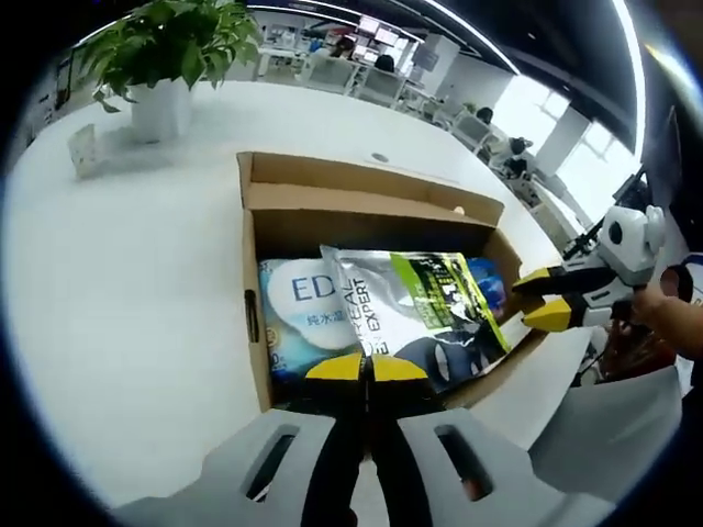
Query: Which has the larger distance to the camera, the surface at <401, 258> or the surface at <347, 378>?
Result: surface at <401, 258>
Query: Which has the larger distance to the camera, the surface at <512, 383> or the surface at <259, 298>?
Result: surface at <512, 383>
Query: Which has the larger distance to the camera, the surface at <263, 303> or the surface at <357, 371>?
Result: surface at <263, 303>
